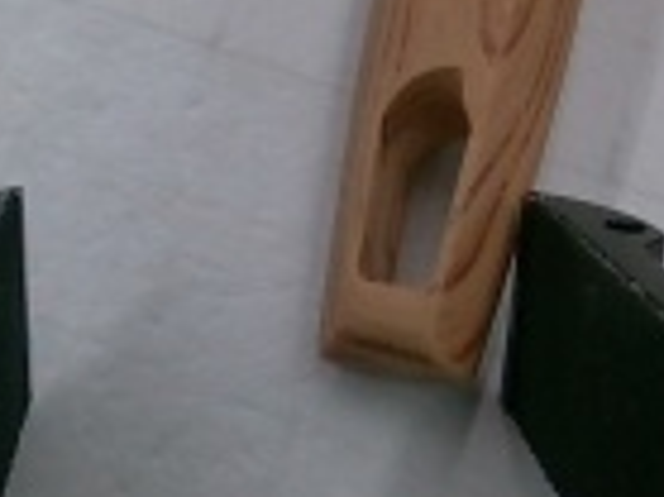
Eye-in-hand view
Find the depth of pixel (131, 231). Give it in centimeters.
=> 11.6 cm
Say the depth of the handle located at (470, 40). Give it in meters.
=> 0.110 m
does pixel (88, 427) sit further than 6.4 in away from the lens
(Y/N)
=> N
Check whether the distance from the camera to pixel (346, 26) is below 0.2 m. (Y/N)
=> Y
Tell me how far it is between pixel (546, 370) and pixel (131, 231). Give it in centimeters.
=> 4.9 cm
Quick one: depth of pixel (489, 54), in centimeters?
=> 10.9 cm
